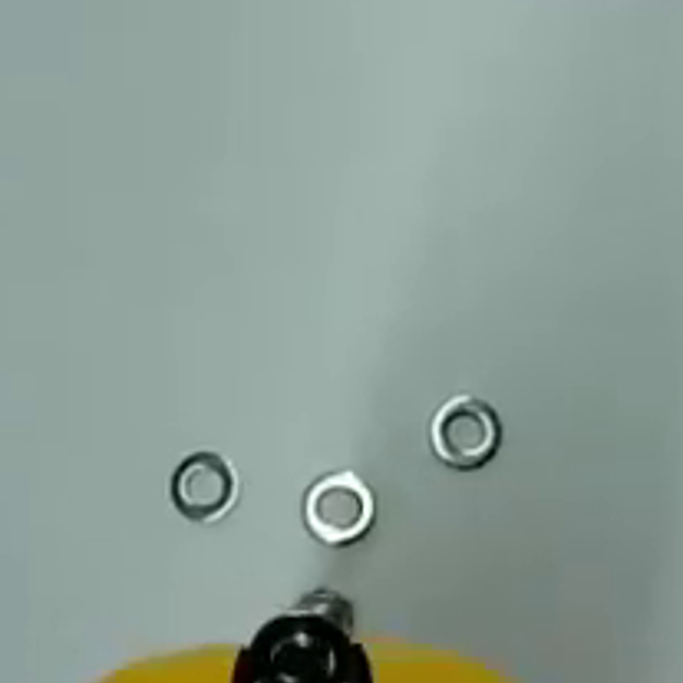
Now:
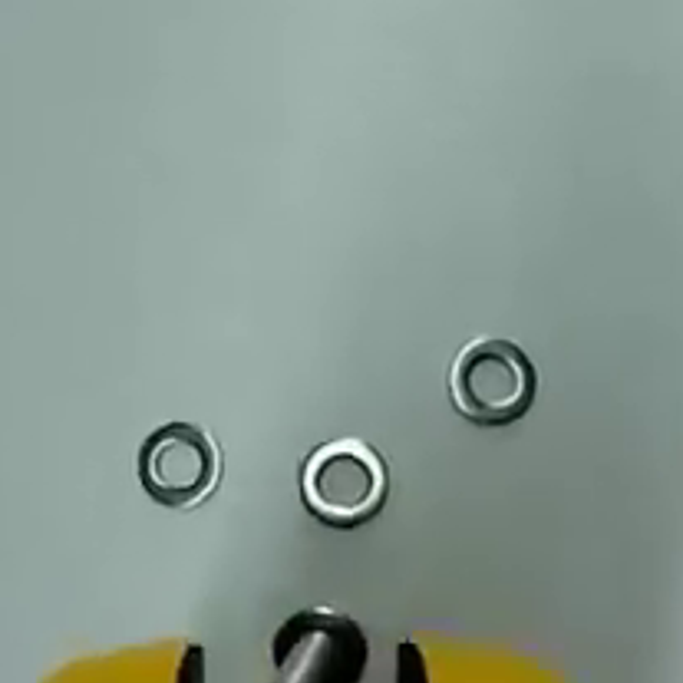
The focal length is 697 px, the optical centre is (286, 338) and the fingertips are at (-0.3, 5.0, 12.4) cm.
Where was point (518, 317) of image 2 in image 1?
[501, 377]
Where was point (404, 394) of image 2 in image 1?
[393, 436]
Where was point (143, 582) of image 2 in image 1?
[174, 589]
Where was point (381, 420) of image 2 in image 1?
[372, 457]
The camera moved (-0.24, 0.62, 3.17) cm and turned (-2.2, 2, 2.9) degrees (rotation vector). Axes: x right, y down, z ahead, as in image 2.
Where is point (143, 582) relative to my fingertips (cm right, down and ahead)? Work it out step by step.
In image 1: (174, 589)
Lens distortion: too large to triangulate
Depth by eye ≈ 15.2 cm
Right of the camera ≈ -3.3 cm
Down from the camera ≈ 5.6 cm
Offset = (right, down, depth) - fingertips = (-3.3, 5.6, 15.2) - (-0.3, 5.0, 12.4) = (-3.0, 0.6, 2.8) cm
If I closed now, would that point be between the fingertips? no
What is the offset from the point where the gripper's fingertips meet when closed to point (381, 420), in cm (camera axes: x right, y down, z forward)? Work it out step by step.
In image 1: (372, 457)
Lens distortion: too large to triangulate
Depth by eye ≈ 15.4 cm
Right of the camera = (x - centre x) × depth / focal length = (381 - 286) × 15.4 / 697 = 2.1 cm
Down from the camera = (y - centre y) × depth / focal length = (420 - 338) × 15.4 / 697 = 1.8 cm
Offset = (right, down, depth) - fingertips = (2.1, 1.8, 15.4) - (-0.3, 5.0, 12.4) = (2.4, -3.2, 3.0) cm
If I closed now, would that point be between the fingertips? no
